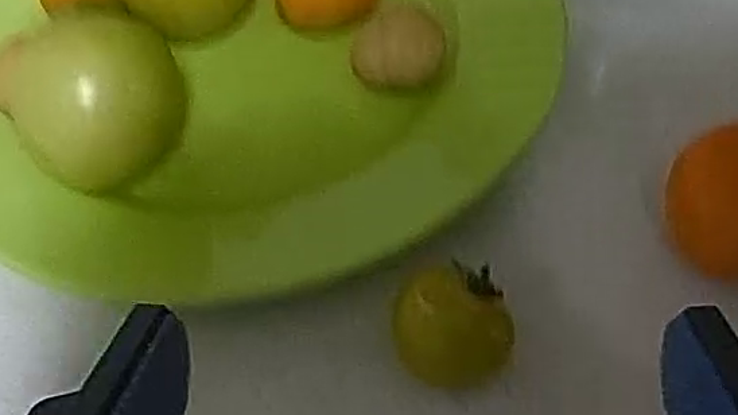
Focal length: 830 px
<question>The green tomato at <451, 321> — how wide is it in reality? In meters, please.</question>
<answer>Around 0.027m across.</answer>
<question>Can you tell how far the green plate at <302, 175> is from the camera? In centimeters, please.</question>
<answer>That's 23.4cm.</answer>
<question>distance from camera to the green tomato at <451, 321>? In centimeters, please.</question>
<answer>18.2cm, roughly.</answer>
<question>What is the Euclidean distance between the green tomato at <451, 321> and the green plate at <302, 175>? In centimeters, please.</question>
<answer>It's about 7.2cm.</answer>
